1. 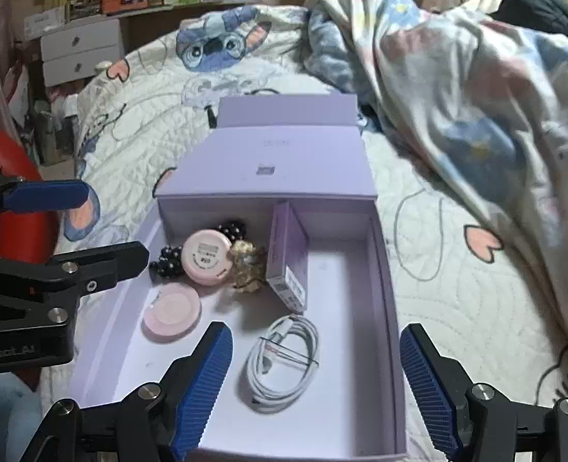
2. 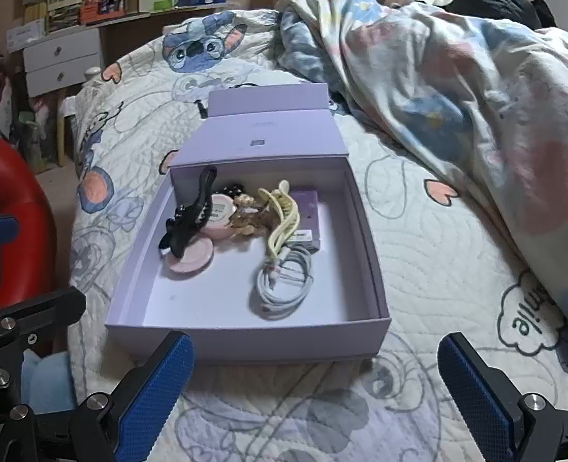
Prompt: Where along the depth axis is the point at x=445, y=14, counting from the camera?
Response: ~48.2 cm

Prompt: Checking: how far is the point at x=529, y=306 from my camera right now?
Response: ~27.8 cm

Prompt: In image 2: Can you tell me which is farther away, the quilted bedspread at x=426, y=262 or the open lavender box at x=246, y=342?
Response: The quilted bedspread

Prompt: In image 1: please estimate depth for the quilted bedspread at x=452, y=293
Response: ~26.8 cm

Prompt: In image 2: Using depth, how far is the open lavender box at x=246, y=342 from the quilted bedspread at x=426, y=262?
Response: ~21.0 cm

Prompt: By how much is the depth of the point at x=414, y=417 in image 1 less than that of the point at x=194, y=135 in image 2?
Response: 26.5 cm

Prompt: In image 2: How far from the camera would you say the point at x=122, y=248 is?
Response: ~33.5 cm

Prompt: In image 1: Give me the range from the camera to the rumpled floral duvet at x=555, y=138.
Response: ~26.2 cm

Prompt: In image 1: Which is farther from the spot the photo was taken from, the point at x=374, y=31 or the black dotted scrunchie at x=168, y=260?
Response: The point at x=374, y=31

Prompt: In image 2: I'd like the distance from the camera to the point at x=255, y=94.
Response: ~55.0 cm

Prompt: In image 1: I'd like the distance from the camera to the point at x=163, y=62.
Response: ~62.5 cm

